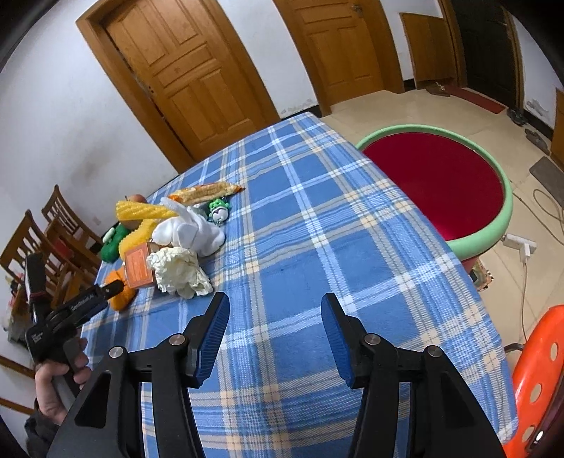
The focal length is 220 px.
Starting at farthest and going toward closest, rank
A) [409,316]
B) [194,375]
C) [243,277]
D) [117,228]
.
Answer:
[117,228]
[243,277]
[409,316]
[194,375]

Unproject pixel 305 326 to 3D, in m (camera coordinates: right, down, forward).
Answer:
(0.021, 0.061, 0.148)

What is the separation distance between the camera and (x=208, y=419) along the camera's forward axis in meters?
0.122

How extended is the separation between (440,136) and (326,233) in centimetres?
27.1

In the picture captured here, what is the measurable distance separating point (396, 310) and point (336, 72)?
85.37 inches

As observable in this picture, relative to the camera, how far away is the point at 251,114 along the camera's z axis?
5.533 ft

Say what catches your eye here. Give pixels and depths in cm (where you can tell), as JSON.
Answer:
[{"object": "orange stool", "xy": [539, 370]}, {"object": "crumpled paper", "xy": [180, 270], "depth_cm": 18.3}]

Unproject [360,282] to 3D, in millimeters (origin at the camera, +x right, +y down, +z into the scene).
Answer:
(62, 31, 152)

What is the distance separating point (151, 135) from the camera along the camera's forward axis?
4.542 feet

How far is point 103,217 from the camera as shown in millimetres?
1736

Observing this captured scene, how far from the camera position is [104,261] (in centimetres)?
36.2

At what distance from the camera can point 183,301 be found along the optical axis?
0.210 m

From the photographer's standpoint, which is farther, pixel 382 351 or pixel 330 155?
pixel 330 155

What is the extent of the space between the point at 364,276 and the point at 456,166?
289mm

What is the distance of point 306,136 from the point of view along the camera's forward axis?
0.325 metres

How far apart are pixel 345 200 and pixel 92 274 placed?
1929mm

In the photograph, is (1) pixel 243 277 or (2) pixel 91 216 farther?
(2) pixel 91 216

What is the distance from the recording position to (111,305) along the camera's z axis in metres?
0.232
